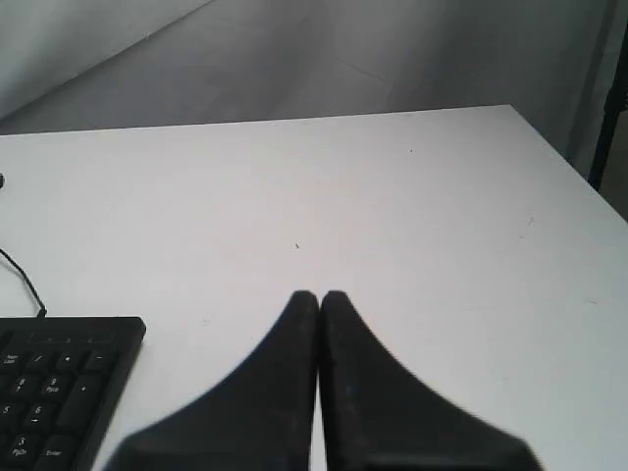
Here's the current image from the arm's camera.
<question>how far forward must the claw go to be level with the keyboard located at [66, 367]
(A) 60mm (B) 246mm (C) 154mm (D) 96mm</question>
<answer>C</answer>
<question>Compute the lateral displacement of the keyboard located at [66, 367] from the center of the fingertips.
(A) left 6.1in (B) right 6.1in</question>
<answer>A</answer>
